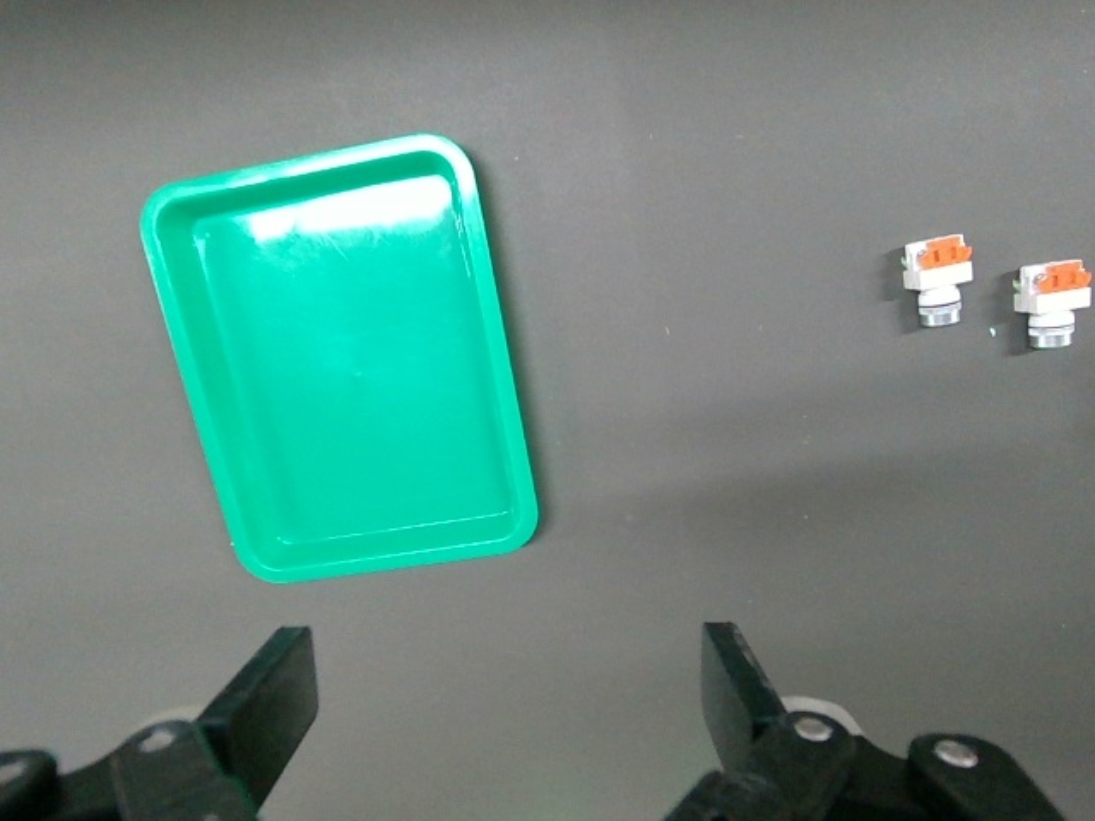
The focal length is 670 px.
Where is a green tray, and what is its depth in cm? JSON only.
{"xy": [343, 361], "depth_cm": 54.7}
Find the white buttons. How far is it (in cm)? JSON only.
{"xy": [938, 279], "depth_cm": 47.9}
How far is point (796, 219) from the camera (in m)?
0.50
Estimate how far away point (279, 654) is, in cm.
13.4
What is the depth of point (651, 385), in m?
0.54
